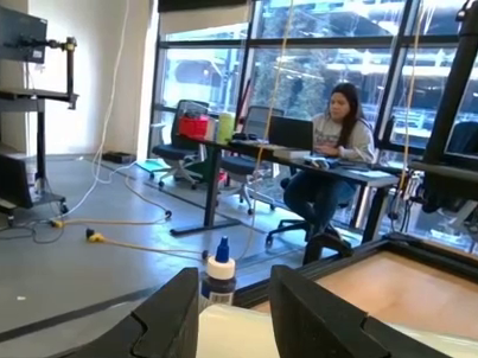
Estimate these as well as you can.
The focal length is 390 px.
Q1. Under 470 mm from my fingertips to the small bottle at pixel <218, 279>?
A1. yes

